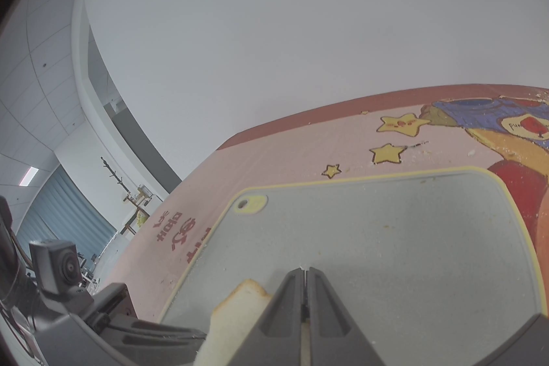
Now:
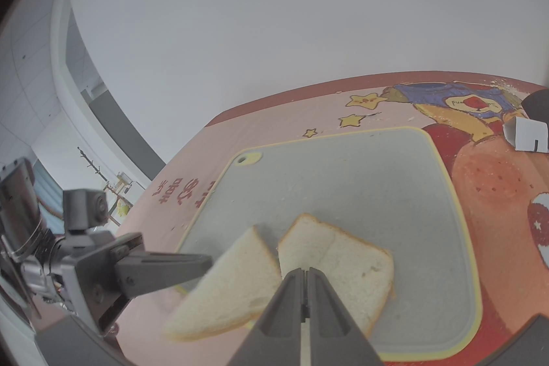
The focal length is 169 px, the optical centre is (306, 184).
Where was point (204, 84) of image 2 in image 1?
[217, 104]
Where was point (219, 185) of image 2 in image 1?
[213, 238]
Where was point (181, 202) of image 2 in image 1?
[174, 247]
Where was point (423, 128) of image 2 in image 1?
[491, 168]
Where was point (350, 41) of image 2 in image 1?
[376, 52]
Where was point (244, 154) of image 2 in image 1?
[246, 196]
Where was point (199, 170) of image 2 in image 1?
[198, 208]
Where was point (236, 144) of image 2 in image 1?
[241, 179]
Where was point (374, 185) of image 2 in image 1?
[434, 280]
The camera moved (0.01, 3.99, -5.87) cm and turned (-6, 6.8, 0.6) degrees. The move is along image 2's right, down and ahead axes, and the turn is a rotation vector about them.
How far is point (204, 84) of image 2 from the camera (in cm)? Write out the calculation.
In image 1: (217, 104)
Lens distortion: too large to triangulate
Depth by eye ~ 47.5 cm
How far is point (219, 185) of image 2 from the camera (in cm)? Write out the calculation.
In image 1: (213, 238)
Lens distortion: too large to triangulate
Depth by eye ~ 21.1 cm
